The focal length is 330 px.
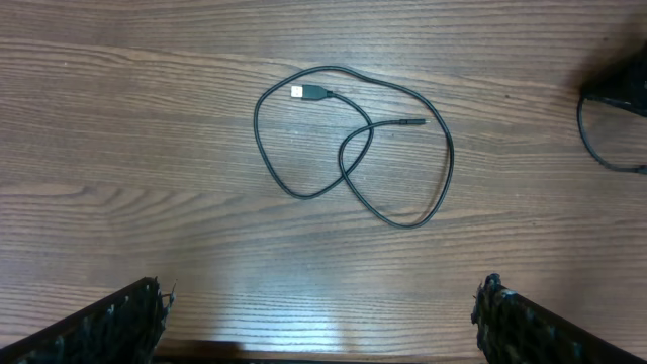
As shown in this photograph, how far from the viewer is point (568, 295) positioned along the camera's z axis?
0.427 meters

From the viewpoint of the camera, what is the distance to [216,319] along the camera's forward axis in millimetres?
404

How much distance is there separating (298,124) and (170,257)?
0.727 feet

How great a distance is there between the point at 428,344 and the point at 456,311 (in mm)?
56

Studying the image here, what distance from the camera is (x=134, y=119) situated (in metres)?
0.378

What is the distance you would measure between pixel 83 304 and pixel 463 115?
0.515m

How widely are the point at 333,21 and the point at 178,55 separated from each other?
7.20 inches

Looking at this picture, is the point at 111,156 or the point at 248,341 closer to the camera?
the point at 111,156

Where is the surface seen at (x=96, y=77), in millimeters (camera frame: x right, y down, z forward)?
(-261, -121, 372)

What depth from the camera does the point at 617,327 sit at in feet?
1.425

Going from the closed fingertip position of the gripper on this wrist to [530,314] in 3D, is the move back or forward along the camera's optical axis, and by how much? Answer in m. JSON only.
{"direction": "back", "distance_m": 0.020}

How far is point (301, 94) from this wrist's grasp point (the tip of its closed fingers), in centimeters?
31.3

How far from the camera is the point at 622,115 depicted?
1.348 ft

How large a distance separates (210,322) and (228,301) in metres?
0.034

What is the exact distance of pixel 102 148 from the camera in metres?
0.378

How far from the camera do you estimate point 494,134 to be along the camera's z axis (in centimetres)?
40.4

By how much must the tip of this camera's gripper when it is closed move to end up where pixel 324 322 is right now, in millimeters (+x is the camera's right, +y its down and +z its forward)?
(0, 141, 316)

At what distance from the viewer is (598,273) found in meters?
0.427

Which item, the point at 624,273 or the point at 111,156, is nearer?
the point at 111,156

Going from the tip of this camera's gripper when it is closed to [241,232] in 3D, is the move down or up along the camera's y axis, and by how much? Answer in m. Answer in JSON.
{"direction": "down", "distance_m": 0.026}

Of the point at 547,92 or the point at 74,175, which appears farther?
the point at 547,92

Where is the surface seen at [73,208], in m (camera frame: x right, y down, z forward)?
(-0.296, 0.031, 0.382)

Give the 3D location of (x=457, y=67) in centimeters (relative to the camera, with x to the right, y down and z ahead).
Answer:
(16.0, -14.0, 39.5)

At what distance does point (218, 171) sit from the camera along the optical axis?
0.389m

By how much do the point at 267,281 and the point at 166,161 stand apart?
0.188 m
